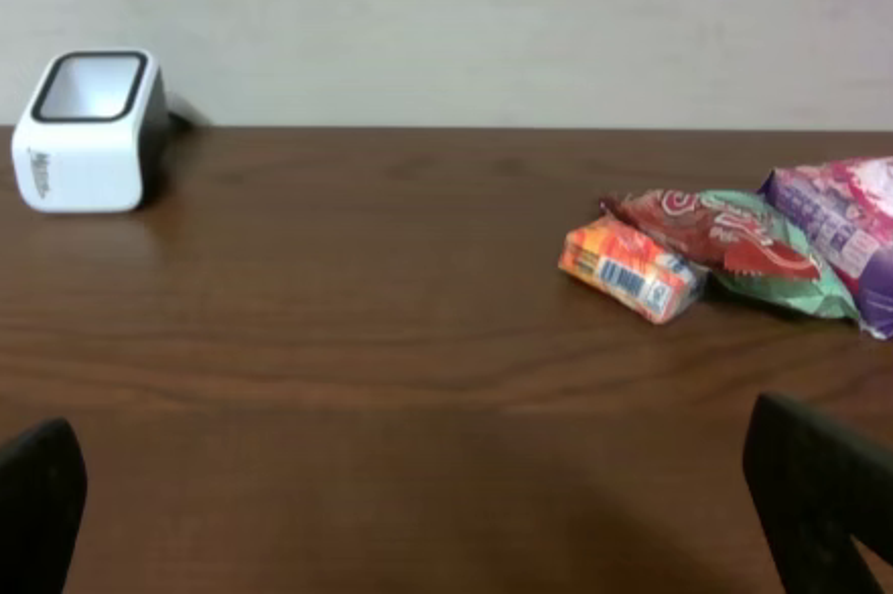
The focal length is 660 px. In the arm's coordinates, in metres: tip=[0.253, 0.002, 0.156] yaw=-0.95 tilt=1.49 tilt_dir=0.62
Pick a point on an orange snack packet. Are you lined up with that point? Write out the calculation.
Orange snack packet: at (613, 258)
Going straight down, the gripper lands: below the picture
Gap right in the picture ≈ 0.127 m
Gap up in the picture ≈ 0.263 m
Picture right, in the arm's axes = (cos(yaw), sin(yaw)) = (cos(-0.95), sin(-0.95)) = (0.582, -0.813)
Picture up, in the arm's axes = (-sin(yaw), cos(yaw)) = (0.813, 0.582)
Move = gap right · picture right + gap up · picture up = 0.127 · (0.582, -0.813) + 0.263 · (0.813, 0.582) = (0.288, 0.050) m
New position = tip + move = (0.253, 0.002) + (0.288, 0.050) = (0.541, 0.052) m
Length of the move = √(0.288² + 0.050²) = 0.292 m
Lined up (within 0.02 m)? 0.292 ≥ 0.02, so no
